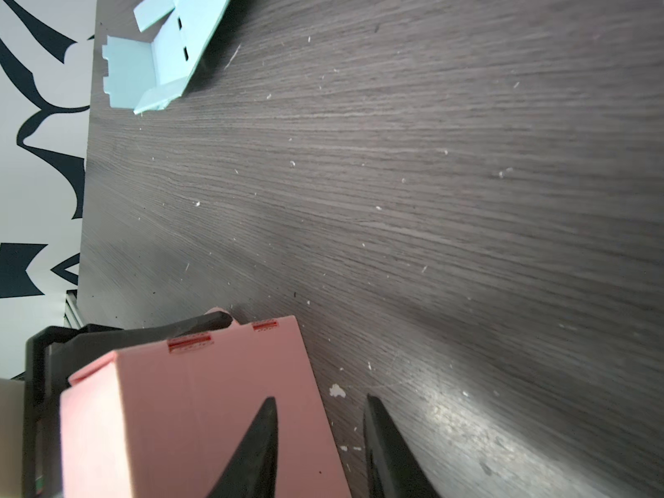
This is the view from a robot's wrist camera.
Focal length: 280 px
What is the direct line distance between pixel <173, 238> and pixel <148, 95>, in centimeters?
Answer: Approximately 12.5 centimeters.
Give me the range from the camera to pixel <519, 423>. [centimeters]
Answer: The depth is 10.9 centimeters.
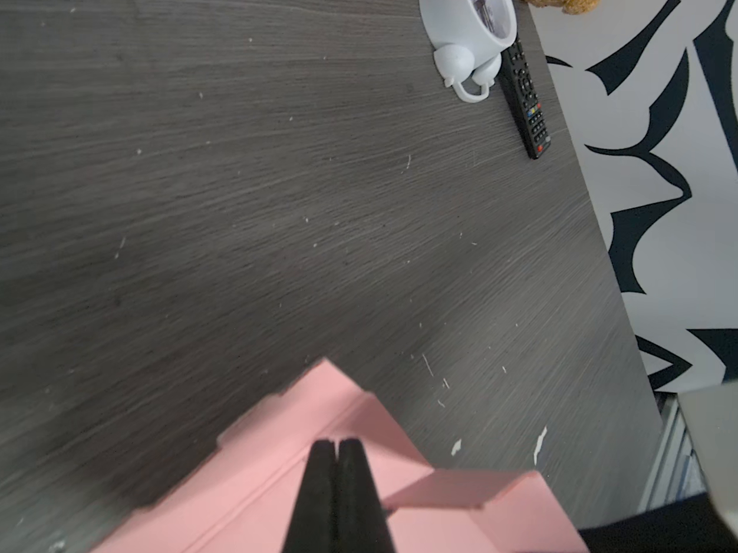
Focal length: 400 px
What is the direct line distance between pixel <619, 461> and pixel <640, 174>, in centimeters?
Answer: Approximately 32.9 centimeters.
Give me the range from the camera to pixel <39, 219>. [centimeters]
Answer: The depth is 13.8 centimeters.
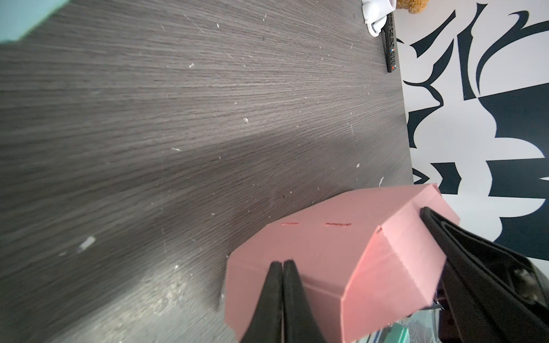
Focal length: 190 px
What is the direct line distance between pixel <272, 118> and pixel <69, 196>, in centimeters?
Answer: Approximately 14.5 centimeters.
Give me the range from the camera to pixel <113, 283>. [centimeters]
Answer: The depth is 10.0 centimeters.
